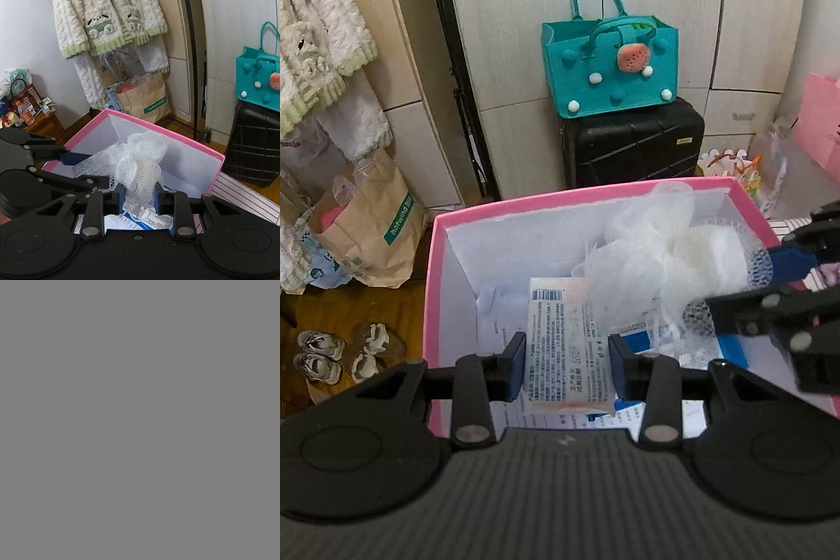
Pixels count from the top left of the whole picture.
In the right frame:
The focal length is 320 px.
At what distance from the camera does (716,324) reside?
0.114m

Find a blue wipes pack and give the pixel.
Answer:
[639, 339]

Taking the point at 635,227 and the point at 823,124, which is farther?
the point at 823,124

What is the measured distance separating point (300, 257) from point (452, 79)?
0.760 metres

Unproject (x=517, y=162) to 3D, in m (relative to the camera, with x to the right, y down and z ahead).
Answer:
(-0.130, -0.357, 0.930)

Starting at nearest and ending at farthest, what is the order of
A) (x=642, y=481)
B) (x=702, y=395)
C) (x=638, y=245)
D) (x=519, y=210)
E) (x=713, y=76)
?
(x=642, y=481), (x=702, y=395), (x=638, y=245), (x=519, y=210), (x=713, y=76)

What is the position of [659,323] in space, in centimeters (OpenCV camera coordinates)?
(4.3, 1.9, 13.4)

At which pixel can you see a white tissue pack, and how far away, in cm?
(567, 345), 15.0 cm

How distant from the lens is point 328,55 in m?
0.454

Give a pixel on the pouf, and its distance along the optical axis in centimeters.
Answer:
[670, 253], 13.6 centimeters

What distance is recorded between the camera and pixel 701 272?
0.124 metres

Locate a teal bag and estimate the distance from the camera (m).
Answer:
(610, 68), 0.564 m

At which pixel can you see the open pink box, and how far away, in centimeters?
(493, 207), 18.7 centimeters

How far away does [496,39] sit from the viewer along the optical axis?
60.3cm

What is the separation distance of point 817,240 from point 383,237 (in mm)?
920

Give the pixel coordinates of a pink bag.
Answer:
(837,130)

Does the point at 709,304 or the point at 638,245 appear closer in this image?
the point at 709,304

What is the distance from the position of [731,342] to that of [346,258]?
0.904 metres

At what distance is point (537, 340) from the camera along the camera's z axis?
0.496ft

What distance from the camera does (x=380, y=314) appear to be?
1.031 meters

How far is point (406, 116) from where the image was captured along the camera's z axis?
82.9cm

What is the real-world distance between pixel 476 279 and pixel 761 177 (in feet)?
3.886

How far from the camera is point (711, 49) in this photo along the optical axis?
679 mm
